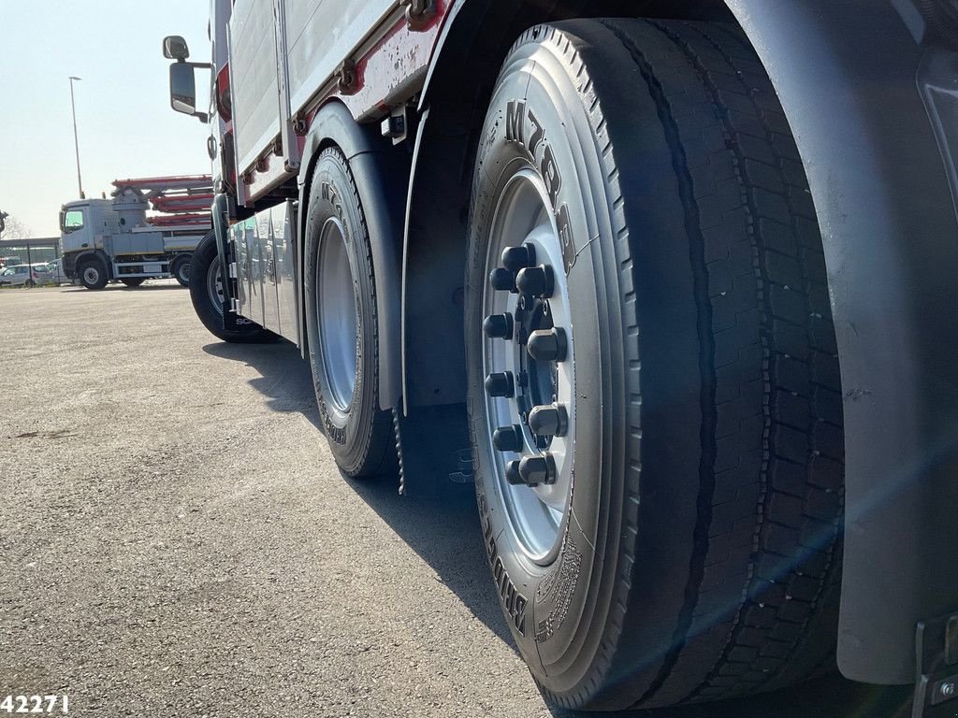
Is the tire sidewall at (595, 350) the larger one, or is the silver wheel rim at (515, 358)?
The tire sidewall
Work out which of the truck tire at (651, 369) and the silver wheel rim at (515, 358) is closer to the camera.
The truck tire
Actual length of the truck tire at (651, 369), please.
Around 0.94 m
